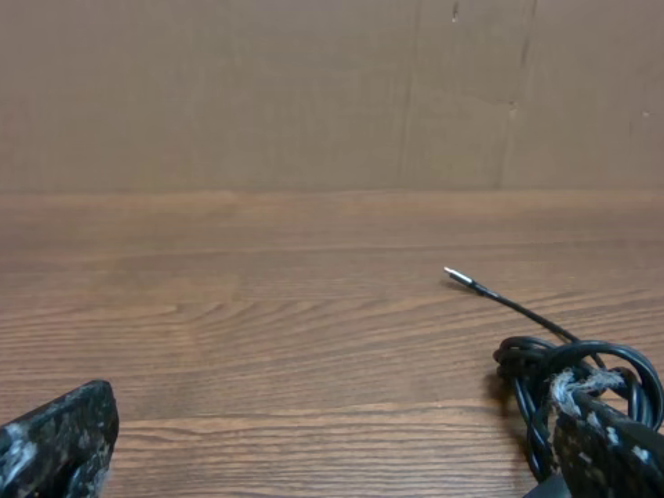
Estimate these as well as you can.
For this image, determine the depth of the surface at (577, 379).
1) 25 cm
2) 13 cm
1
How far does the camera sit from the surface at (133, 210)?
1) 55 cm
2) 39 cm
1
Depth-wise, which is further back, the surface at (547, 271) or the surface at (267, 349)?
1) the surface at (547, 271)
2) the surface at (267, 349)
1
